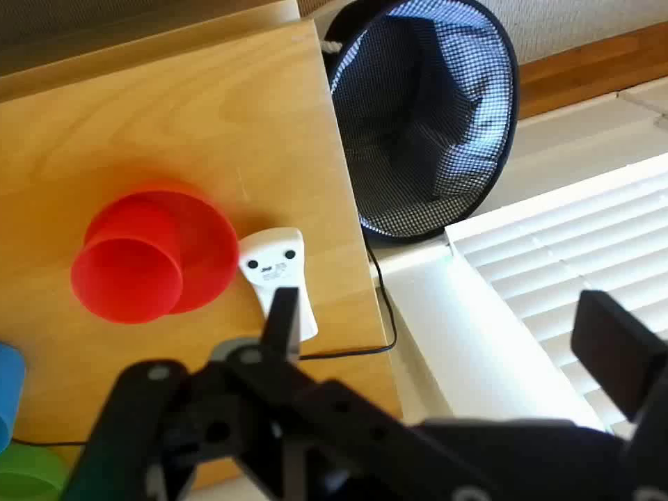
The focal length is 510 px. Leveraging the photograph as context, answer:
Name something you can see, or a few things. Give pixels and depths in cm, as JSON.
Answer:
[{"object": "red bowl", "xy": [209, 255], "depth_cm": 42.3}, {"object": "pink cup", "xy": [125, 282], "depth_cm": 40.1}, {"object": "dark basket", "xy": [422, 118], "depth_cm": 91.6}]

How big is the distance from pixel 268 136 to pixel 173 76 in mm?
85

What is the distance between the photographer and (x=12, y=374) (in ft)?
1.502

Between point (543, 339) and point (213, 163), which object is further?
point (543, 339)

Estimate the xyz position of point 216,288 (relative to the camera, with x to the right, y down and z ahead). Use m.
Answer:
(-0.098, 0.032, 0.429)

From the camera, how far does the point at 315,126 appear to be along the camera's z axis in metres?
0.435

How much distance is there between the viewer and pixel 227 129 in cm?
42.1

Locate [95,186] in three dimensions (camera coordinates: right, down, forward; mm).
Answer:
(-196, -53, 423)

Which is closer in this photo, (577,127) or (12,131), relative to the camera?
(12,131)

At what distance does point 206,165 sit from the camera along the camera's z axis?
0.433 metres

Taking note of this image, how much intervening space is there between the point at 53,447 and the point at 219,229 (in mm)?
343

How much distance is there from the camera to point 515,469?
8.4 cm

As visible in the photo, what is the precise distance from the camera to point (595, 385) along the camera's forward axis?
0.549 meters

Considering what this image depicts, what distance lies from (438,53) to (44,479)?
80.3 cm

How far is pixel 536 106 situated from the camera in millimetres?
1219

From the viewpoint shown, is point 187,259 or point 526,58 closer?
point 187,259

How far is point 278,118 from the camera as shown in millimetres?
425

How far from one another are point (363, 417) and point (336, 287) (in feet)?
1.428
